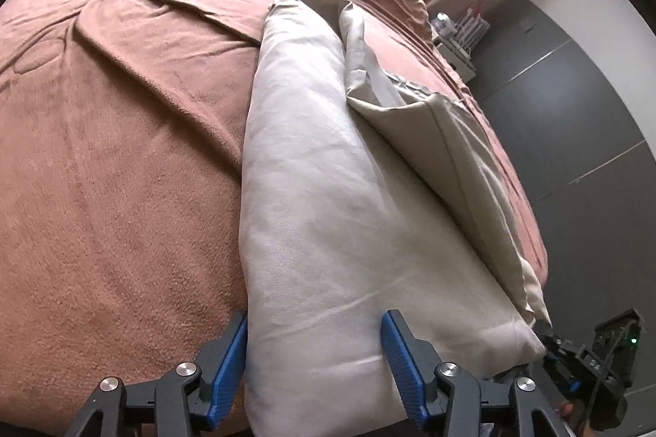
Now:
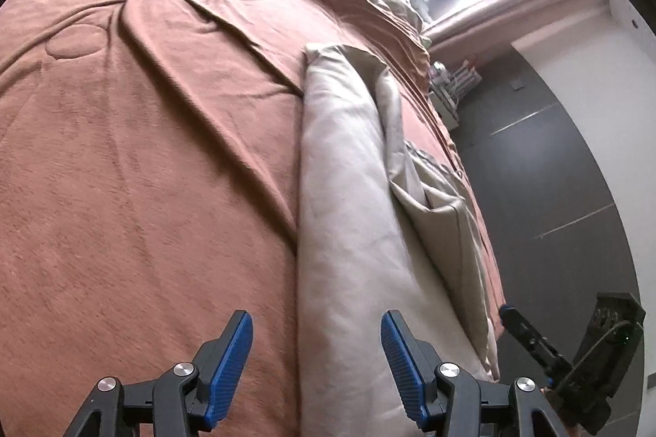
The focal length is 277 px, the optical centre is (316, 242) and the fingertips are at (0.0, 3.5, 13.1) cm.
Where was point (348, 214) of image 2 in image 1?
[280, 124]
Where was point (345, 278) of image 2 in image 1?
[270, 189]
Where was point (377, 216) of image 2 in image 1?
[321, 125]
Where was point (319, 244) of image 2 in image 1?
[250, 162]
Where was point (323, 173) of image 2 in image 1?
[261, 96]
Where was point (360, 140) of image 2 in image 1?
[307, 62]
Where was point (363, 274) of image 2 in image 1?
[297, 184]
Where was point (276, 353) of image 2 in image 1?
[217, 296]
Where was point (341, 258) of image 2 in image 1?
[267, 168]
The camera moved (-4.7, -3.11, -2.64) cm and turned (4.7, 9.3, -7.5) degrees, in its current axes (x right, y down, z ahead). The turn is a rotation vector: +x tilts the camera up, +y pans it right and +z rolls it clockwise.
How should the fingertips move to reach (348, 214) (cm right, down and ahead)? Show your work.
In image 1: (280, 124)
Lens distortion: small
Corrected for the turn = (280, 124) rotated by (-4.7, -9.3, 7.5) degrees = (249, 140)
Shift in x = 249 − 348 = -99 px
Pixels from centre = 249 − 316 = -67 px
Depth = (focal length × move right − pixels from centre × move ahead) ÷ shift = (277 × (-4.7) − (-67) × (-2.64)) ÷ (-99) = (-1301.9 − 176.88) ÷ (-99) = -1478.78 ÷ (-99) = 14.9 cm
Right of the camera = (x − centre x) × depth ÷ focal length = (348 − 316) × 14.9 ÷ 277 = 1.7 cm
Down from the camera = (y − centre y) × depth ÷ focal length = (214 − 242) × 14.9 ÷ 277 = -1.5 cm
From the fingertips = (right, down, depth) − fingertips = (1.7, -1.5, 14.9) − (0.0, 3.5, 13.1) = (1.7, -5.0, 1.8) cm
Between the fingers? no
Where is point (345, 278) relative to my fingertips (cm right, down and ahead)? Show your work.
In image 1: (270, 189)
Lens distortion: small
Corrected for the turn = (270, 189) rotated by (-4.7, -9.3, 7.5) degrees = (229, 202)
Shift in x = 229 − 345 = -116 px
Pixels from centre = 229 − 316 = -87 px
Depth = (focal length × move right − pixels from centre × move ahead) ÷ shift = (277 × (-4.7) − (-87) × (-2.64)) ÷ (-116) = (-1301.9 − 229.68) ÷ (-116) = -1531.58 ÷ (-116) = 13.2 cm
Right of the camera = (x − centre x) × depth ÷ focal length = (345 − 316) × 13.2 ÷ 277 = 1.4 cm
Down from the camera = (y − centre y) × depth ÷ focal length = (278 − 242) × 13.2 ÷ 277 = 1.7 cm
From the fingertips = (right, down, depth) − fingertips = (1.4, 1.7, 13.2) − (0.0, 3.5, 13.1) = (1.4, -1.8, 0.1) cm
Between the fingers? maybe
